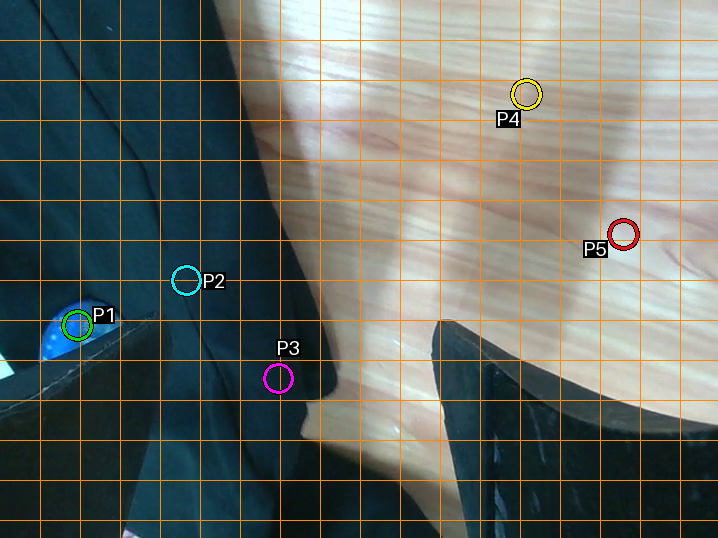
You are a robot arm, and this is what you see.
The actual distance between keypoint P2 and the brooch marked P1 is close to 0.067 m.
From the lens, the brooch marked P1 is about 0.196 m away.
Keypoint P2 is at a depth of 0.169 m.
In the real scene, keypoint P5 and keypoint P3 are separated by 0.121 m, point to point.
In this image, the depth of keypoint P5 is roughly 0.141 m.
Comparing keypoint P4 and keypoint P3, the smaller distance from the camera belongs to keypoint P4.
